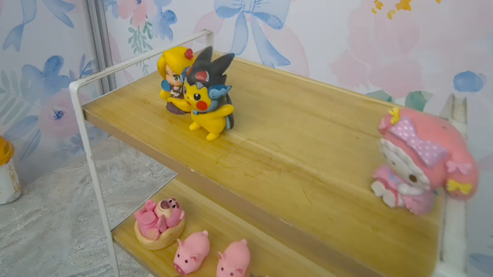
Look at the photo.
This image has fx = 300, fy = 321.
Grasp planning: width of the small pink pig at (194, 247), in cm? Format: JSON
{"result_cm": 3.8}

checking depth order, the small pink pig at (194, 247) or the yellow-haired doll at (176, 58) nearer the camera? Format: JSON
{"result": "yellow-haired doll"}

